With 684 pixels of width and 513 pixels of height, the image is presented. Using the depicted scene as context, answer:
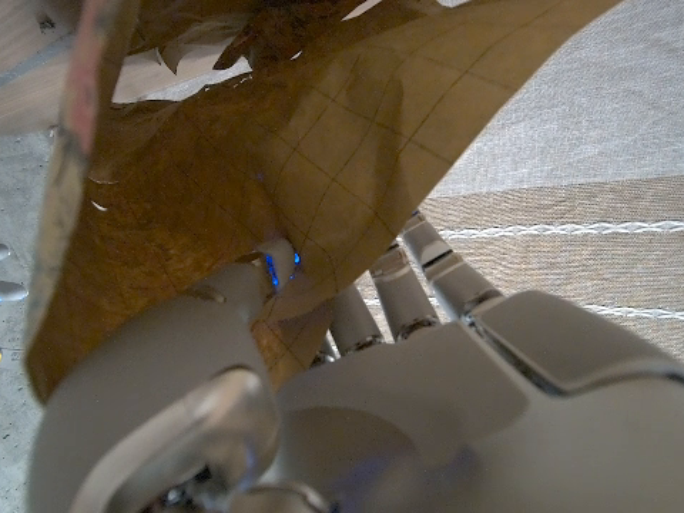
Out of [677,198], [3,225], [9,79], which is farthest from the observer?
[3,225]

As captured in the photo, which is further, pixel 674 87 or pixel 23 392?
pixel 23 392

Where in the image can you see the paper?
[302, 143]

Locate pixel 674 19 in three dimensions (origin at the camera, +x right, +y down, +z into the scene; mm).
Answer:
(324, -213, 335)

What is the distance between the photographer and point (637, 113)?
367mm

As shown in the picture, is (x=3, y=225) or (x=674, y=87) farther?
(x=3, y=225)

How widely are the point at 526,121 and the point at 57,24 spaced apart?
18.86 inches

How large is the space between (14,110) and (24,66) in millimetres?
255

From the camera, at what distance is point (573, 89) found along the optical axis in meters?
0.38

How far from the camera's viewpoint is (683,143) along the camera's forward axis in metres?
0.36

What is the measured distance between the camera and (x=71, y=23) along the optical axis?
0.814 ft

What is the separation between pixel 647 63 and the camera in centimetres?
35.2

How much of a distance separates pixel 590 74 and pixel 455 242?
0.23m

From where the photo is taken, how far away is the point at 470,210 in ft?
1.52

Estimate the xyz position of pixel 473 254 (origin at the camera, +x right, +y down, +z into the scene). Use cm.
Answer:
(19.4, -0.2, 48.3)

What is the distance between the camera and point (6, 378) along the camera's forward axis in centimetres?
66.1

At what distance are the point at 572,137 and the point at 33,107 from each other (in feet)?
2.54

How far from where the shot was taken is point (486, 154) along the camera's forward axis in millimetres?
432
